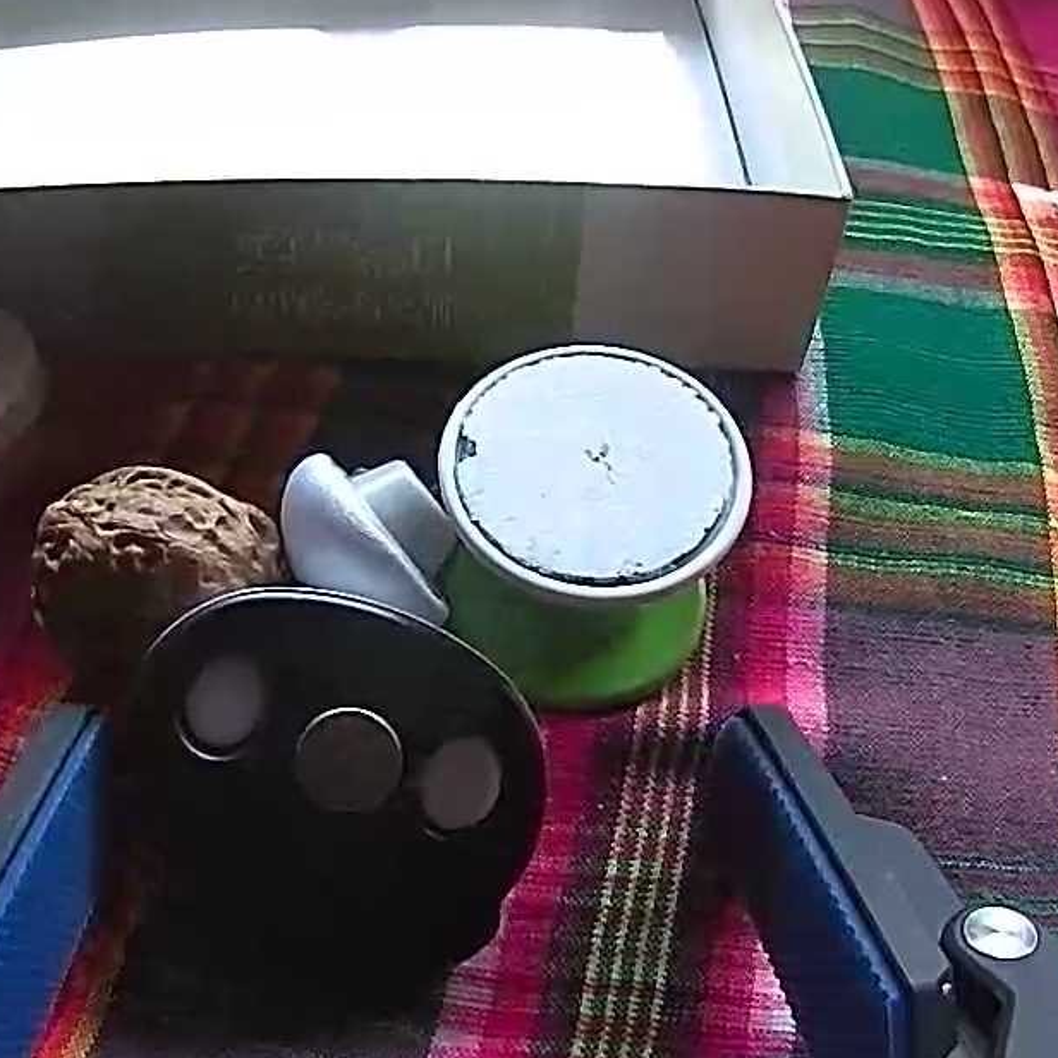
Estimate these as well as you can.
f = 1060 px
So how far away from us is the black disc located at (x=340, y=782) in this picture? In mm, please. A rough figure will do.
106
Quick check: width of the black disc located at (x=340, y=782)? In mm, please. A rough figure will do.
46
